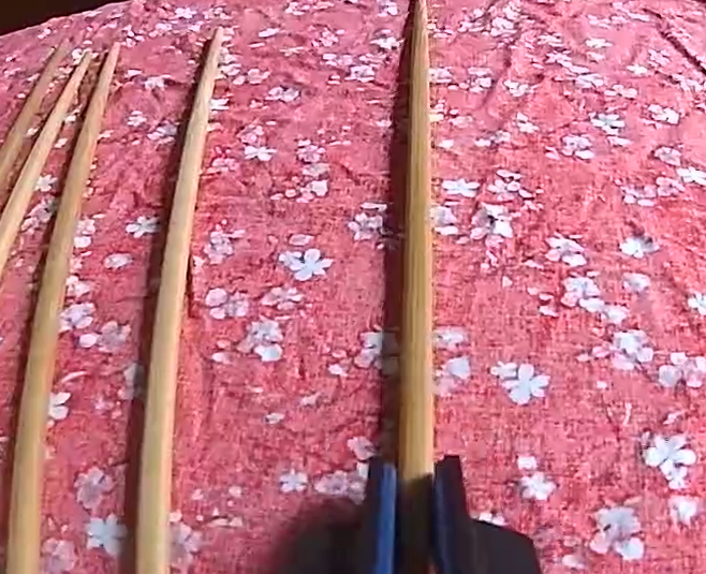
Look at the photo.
Tell me the distance from the viewpoint to the surface at (642,82). I need it in meters. Reply in plain English. Answer: The distance between the lens and the surface at (642,82) is 0.237 m.
How much more depth does the surface at (503,150) have than the surface at (545,370)? I need it in meters. Reply in plain English. Answer: The difference in camera distance, the surface at (503,150) minus the surface at (545,370), is 0.058 m.
How much distance separates the camera from the surface at (532,353)? I need it in meters. Reply in plain English. Answer: The surface at (532,353) sits 0.150 m from the camera.
